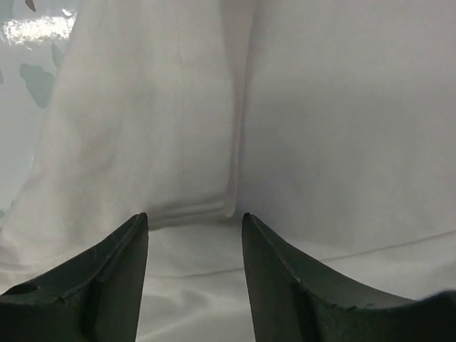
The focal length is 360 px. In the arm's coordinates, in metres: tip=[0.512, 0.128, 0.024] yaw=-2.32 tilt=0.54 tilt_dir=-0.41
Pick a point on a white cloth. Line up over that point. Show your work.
White cloth: pixel (360, 88)
Where the gripper would land: (194, 218)
Offset right in the image ≈ 0.059 m
Offset up in the image ≈ 0.056 m
Image right, in the arm's axes = (cos(yaw), sin(yaw)) = (cos(-2.32), sin(-2.32)) = (-0.681, -0.732)
Image up, in the arm's axes = (-sin(yaw), cos(yaw)) = (0.732, -0.681)
Move = offset right * image right + offset up * image up = 0.059 * (-0.681, -0.732) + 0.056 * (0.732, -0.681) = (0.001, -0.081) m
New position = tip + move = (0.512, 0.128) + (0.001, -0.081) = (0.513, 0.047) m
Length of the move = sqrt(0.001^2 + (-0.081)^2) = 0.081 m
Lined up before the move (within 0.02 m)? 0.081 >= 0.02, so no
